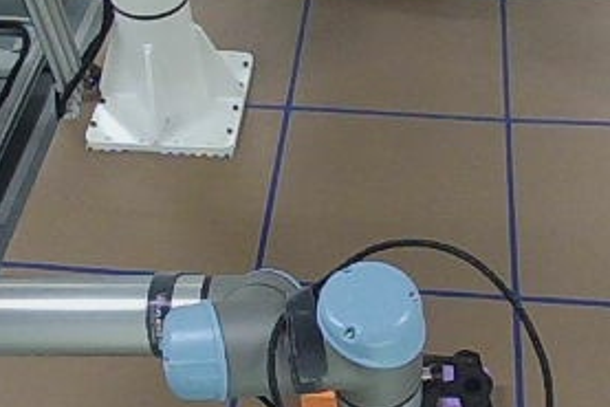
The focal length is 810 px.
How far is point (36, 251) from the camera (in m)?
1.277
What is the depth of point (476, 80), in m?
1.522
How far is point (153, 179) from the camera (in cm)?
137.4
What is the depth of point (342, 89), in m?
1.508
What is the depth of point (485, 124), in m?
1.455
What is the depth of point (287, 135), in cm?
143.7
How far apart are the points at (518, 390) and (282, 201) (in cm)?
50.2
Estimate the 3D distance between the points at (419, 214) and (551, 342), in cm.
30.7
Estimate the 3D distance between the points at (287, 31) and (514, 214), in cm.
62.4
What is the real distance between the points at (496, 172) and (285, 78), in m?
0.446
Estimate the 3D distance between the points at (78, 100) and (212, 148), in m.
0.270
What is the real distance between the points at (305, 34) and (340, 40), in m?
0.071
